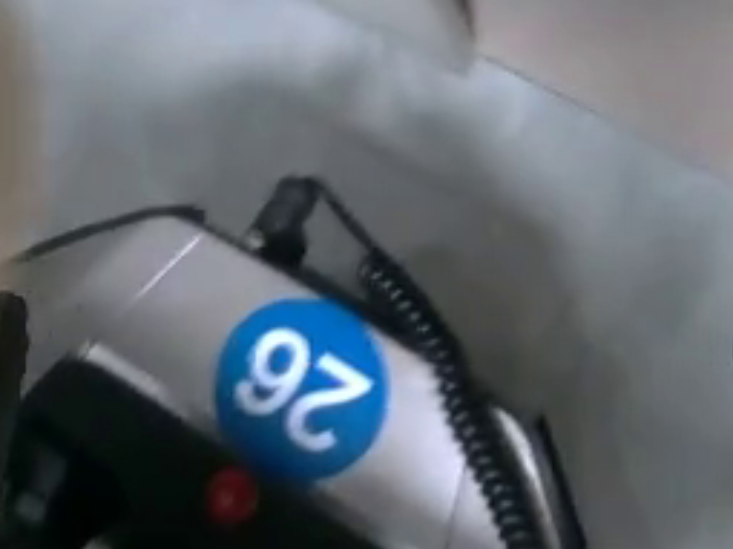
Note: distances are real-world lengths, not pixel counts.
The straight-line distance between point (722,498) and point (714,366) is 9.4 cm.
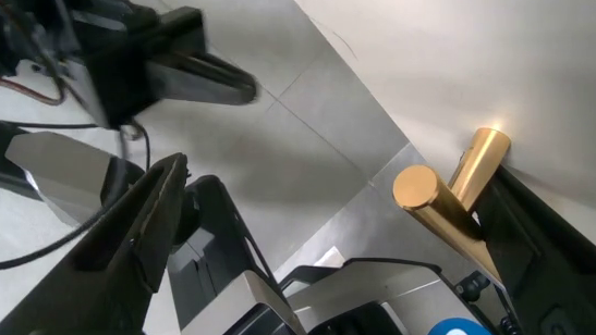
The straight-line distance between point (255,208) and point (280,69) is 33.7 cm.
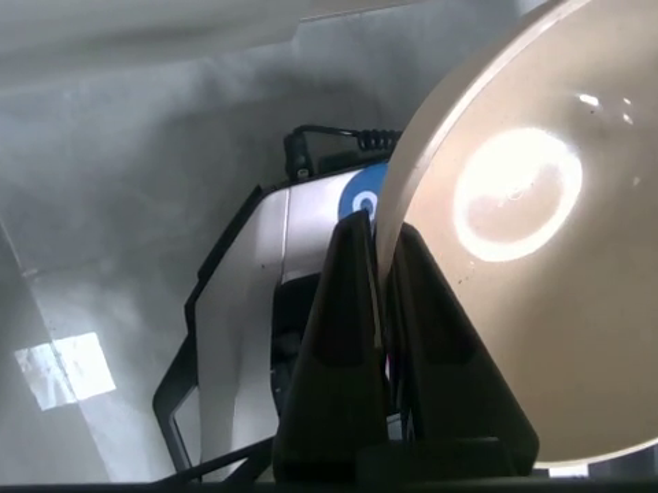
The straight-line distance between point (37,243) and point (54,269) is 4.1 cm.
